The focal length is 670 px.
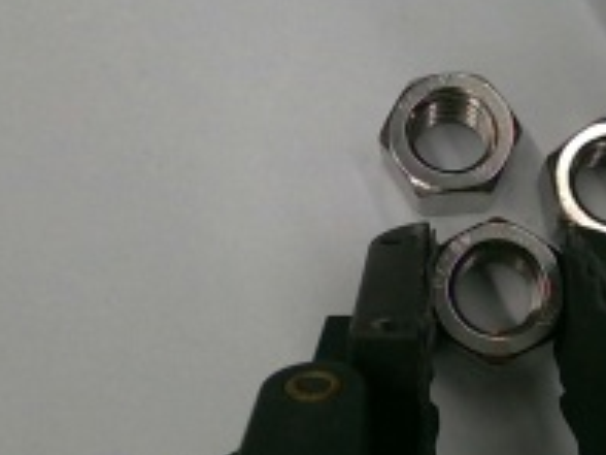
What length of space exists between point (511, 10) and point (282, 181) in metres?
0.054

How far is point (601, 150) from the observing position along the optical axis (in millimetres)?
93

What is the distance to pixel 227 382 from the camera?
0.371ft

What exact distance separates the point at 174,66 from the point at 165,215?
0.095 feet

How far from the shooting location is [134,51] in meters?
0.134

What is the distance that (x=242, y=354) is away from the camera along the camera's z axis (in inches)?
4.49

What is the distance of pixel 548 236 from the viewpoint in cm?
9.5

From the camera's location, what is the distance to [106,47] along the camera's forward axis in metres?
0.135

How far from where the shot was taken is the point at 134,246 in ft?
0.403

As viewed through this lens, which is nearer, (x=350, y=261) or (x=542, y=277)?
(x=542, y=277)

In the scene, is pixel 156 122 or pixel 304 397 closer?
pixel 304 397

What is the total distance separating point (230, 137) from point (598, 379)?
7.9 cm

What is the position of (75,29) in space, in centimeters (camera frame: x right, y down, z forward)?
(-4.2, -3.8, 13.7)

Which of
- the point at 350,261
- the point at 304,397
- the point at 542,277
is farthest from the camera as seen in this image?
the point at 350,261

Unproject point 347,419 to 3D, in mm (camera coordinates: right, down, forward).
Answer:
(4, 17, 60)

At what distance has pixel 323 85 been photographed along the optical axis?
0.125m

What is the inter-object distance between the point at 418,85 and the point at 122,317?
0.063 metres

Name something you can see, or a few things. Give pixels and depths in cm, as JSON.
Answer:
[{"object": "hex nut", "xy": [496, 286], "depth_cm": 9.4}]
